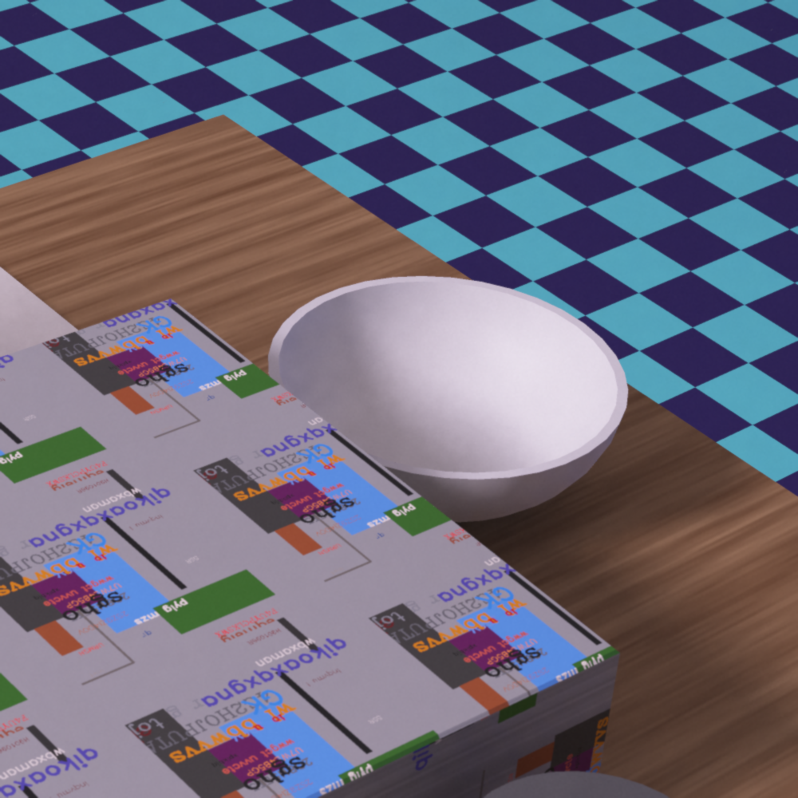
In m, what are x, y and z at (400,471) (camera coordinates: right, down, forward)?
(0.001, 0.019, 0.788)

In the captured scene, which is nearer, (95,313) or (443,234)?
(95,313)

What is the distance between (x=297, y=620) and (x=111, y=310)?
0.743 ft

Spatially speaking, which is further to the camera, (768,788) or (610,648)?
(768,788)

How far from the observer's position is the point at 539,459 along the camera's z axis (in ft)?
2.78

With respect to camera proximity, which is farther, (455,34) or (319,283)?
(455,34)

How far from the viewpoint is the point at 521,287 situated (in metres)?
2.29

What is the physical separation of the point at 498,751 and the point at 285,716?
0.175 feet

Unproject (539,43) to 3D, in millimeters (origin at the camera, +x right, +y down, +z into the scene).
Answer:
(126, -317, 2633)

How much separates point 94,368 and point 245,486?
0.209ft

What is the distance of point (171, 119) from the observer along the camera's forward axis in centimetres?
245.7

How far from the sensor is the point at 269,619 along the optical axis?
69.9 centimetres

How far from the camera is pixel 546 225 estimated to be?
2.37m

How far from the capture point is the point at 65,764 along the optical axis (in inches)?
25.61

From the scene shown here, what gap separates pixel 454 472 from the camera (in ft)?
2.59

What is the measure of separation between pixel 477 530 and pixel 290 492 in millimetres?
99

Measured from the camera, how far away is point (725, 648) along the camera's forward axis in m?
0.79
